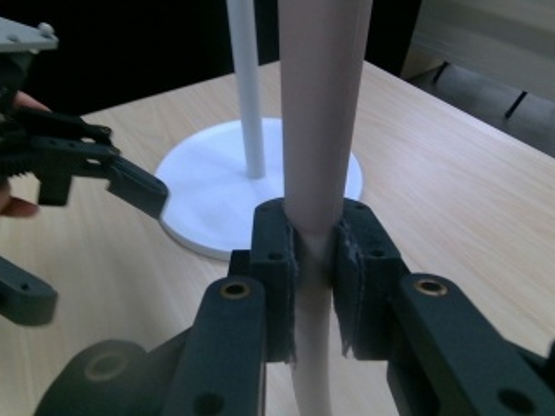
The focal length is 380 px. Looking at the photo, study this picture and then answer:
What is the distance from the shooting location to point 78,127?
23.7cm

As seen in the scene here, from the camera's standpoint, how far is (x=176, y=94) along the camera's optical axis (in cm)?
53.1

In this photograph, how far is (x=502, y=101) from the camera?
155.8 cm

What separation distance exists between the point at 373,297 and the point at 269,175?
30.0 centimetres

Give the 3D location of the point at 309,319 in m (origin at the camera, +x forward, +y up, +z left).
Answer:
(0.102, -0.030, -0.009)

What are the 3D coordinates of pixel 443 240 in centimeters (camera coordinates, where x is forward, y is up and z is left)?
(31.8, -2.7, -14.0)

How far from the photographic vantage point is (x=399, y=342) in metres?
0.08

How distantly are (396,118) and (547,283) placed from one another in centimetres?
24.6

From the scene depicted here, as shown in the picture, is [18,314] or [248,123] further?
[248,123]

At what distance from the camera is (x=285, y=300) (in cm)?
7.7

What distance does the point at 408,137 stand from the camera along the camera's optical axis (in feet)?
1.40

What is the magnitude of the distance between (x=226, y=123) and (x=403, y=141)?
205 millimetres

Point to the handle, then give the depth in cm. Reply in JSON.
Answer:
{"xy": [316, 130], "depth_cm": 7.5}

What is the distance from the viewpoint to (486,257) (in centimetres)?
30.4

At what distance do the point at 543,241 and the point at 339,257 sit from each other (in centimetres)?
30.1

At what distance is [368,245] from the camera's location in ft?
0.27

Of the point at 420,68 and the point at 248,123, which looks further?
the point at 420,68

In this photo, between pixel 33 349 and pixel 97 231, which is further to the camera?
pixel 97 231
